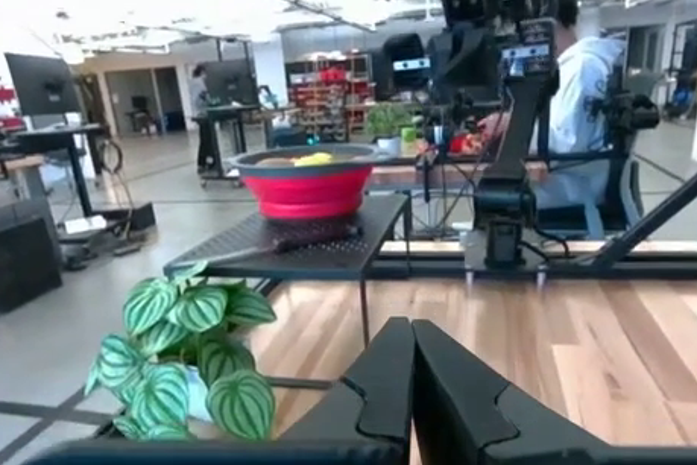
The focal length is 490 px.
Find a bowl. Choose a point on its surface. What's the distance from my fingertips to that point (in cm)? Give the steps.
Where the fingertips would meet: pixel (416, 349), depth ≈ 11.0 cm
Bowl: pixel (304, 192), depth ≈ 60.4 cm
Forward = object depth - fingertip depth = 60.4 - 11.0 = 49.4 cm
Right of the fingertips ≈ -9.1 cm
Down from the fingertips ≈ -10.6 cm
Total distance = sqrt(forward^2 + right^2 + down^2) = sqrt(49.4^2 + (-9.1)^2 + (-10.6)^2) = 51.3 cm
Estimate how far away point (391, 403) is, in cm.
6.8
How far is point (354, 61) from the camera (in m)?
5.380
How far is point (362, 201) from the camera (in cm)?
72.1
